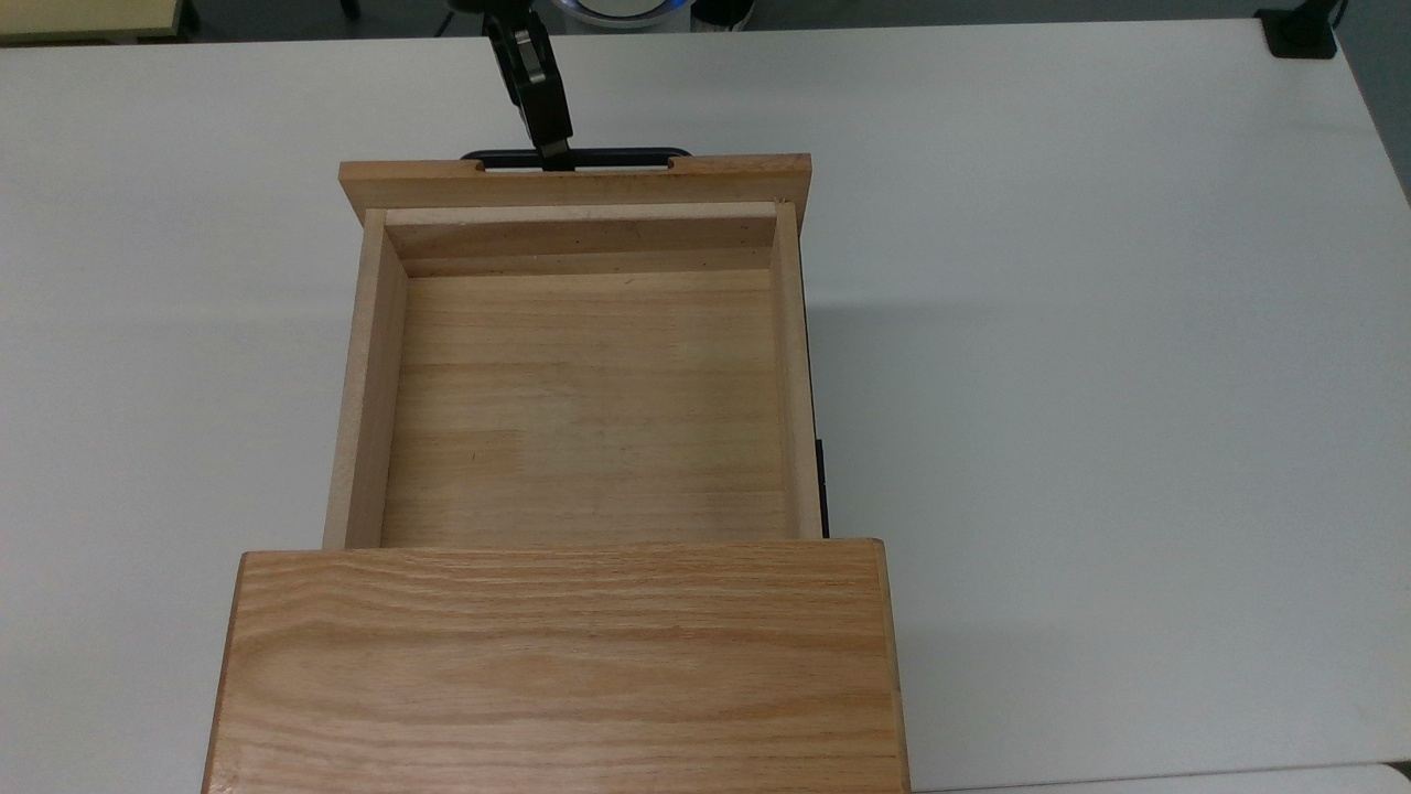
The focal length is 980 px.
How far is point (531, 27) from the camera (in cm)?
59.2
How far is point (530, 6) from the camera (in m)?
0.587
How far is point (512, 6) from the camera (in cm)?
58.2
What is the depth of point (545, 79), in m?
0.588
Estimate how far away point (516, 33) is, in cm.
59.4
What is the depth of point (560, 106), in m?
0.612
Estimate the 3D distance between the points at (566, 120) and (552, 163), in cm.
4.5
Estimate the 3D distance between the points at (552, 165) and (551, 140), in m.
0.018
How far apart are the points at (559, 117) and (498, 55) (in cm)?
5.2
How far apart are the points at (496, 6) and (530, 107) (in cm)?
6.0
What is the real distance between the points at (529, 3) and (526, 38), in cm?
2.0
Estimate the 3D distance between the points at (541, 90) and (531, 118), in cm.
2.4
